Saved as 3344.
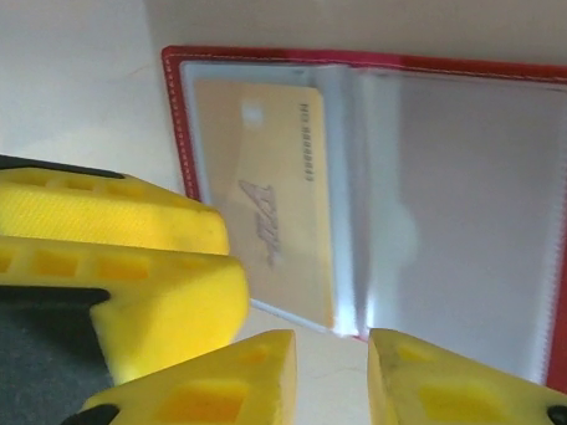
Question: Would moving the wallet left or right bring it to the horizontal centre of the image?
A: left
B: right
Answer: A

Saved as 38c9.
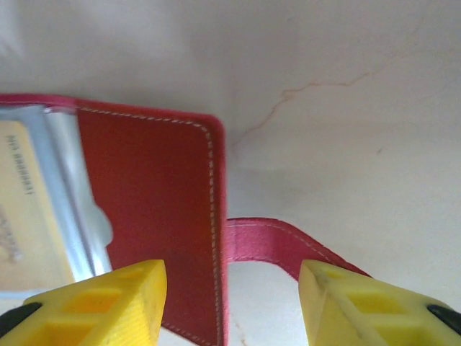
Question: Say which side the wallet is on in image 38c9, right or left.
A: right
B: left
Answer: B

